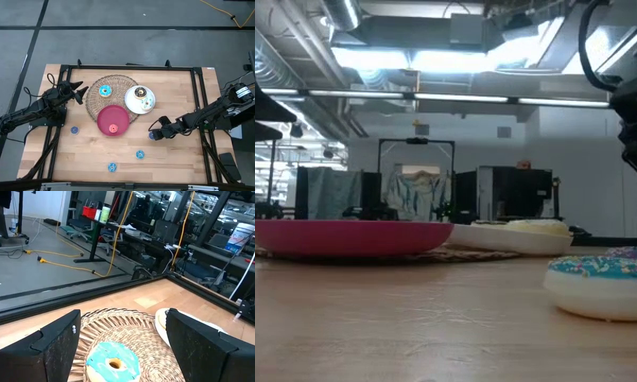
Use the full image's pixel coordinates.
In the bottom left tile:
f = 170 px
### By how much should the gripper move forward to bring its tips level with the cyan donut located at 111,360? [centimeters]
About 10.2 centimeters.

